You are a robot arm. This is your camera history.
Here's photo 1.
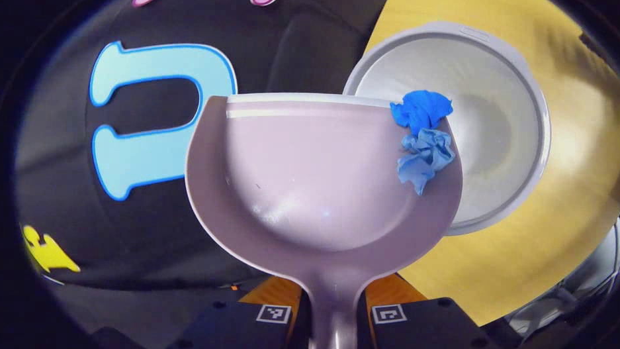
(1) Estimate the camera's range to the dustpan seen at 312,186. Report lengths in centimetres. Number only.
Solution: 15.8
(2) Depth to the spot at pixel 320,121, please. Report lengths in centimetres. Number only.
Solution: 16.4
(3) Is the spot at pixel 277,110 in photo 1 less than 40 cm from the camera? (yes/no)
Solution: yes
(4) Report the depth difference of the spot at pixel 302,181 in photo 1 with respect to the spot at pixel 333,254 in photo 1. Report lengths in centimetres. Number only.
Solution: 2.6
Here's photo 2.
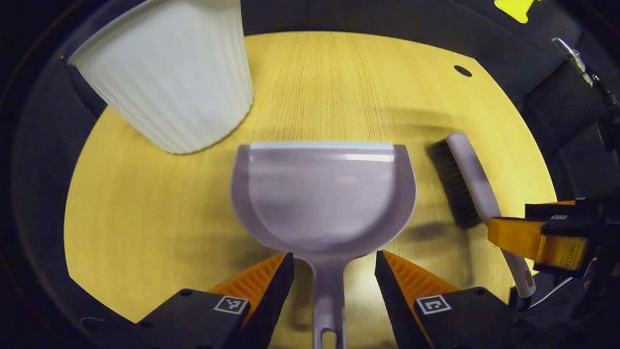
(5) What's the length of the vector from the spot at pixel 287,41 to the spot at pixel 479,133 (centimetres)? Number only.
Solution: 40.0
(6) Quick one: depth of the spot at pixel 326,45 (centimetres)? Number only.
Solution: 33.6
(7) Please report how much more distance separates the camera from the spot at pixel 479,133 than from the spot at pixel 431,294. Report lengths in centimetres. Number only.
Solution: 17.1
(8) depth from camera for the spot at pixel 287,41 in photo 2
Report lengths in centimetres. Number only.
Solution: 34.7
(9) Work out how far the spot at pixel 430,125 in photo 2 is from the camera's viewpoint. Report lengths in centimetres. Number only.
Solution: 24.9
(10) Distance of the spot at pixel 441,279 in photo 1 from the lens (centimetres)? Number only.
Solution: 31.1
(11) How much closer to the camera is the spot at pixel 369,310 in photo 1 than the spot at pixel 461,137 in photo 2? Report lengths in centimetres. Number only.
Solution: 12.8
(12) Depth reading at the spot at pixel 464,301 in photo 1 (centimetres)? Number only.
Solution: 25.8
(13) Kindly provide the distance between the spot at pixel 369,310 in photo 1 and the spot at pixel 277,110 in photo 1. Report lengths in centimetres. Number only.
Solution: 16.5
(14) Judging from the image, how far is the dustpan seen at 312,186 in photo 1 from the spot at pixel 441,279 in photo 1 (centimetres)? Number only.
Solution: 37.5
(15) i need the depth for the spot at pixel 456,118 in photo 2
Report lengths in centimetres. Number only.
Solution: 25.6
